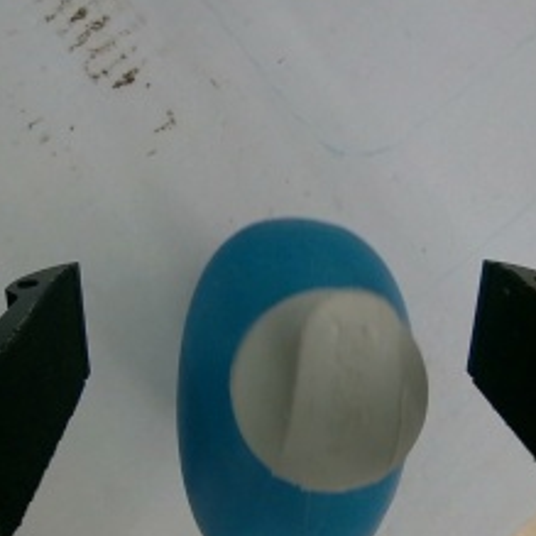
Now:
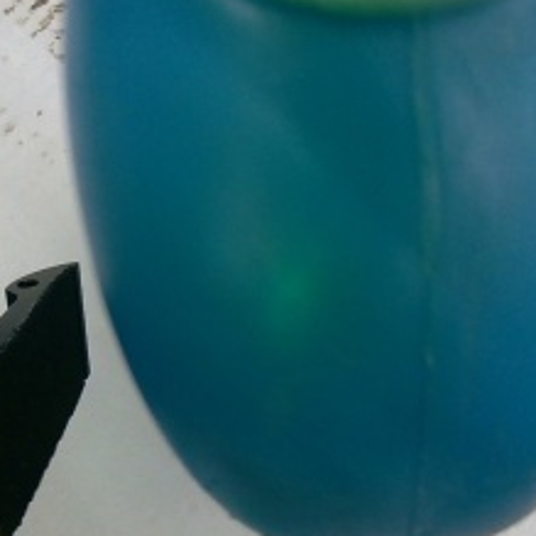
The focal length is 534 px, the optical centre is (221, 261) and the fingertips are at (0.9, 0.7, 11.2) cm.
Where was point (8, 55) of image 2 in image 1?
[47, 64]
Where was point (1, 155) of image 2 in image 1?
[36, 162]
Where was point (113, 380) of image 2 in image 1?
[114, 378]
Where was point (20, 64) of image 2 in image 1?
[57, 77]
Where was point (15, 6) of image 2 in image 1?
[56, 14]
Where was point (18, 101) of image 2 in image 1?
[54, 113]
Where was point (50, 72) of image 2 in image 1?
[83, 89]
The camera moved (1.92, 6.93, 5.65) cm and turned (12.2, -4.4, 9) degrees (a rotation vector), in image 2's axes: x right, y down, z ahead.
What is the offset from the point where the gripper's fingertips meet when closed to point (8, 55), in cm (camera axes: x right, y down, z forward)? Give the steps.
Same point in image 1: (47, 64)
Lens distortion: small
With the camera's turn undone = (47, 64) rotated by (-12.2, 4.4, -9) degrees = (80, 212)
Disparity in y = 212 - 55 = 157 px
Pixels from centre = 212 - 261 = -49 px
Depth = (focal length × move down - pixels from centre × move ahead) / disparity = (534 × 6.93 - (-49) × 5.65) / 157 = (3700.62 - (-276.85)) / 157 = 3977.47 / 157 = 25.3 cm
Right of the camera = (x - centre x) × depth / focal length = (8 - 221) × 25.3 / 534 = -10.1 cm
Down from the camera = (y - centre y) × depth / focal length = (55 - 261) × 25.3 / 534 = -9.8 cm
From the fingertips = (right, down, depth) - fingertips = (-10.1, -9.8, 25.3) - (0.9, 0.7, 11.2) = (-11.0, -10.5, 14.1) cm
Would closing now pinch that exact spot? no
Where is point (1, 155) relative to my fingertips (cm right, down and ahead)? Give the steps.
Same point in image 1: (36, 162)
Lens distortion: small
With the camera's turn undone = (36, 162) rotated by (-12.2, 4.4, -9) degrees = (79, 303)
Disparity in y = 303 - 155 = 148 px
Pixels from centre = 303 - 261 = 42 px
Depth = (focal length × move down - pixels from centre × move ahead) / disparity = (534 × 6.93 - 42 × 5.65) / 148 = (3700.62 - 237.3) / 148 = 3463.32 / 148 = 23.4 cm
Right of the camera = (x - centre x) × depth / focal length = (1 - 221) × 23.4 / 534 = -9.6 cm
Down from the camera = (y - centre y) × depth / focal length = (155 - 261) × 23.4 / 534 = -4.6 cm
From the fingertips = (right, down, depth) - fingertips = (-9.6, -4.6, 23.4) - (0.9, 0.7, 11.2) = (-10.5, -5.3, 12.2) cm
Would closing now pinch that exact spot? no
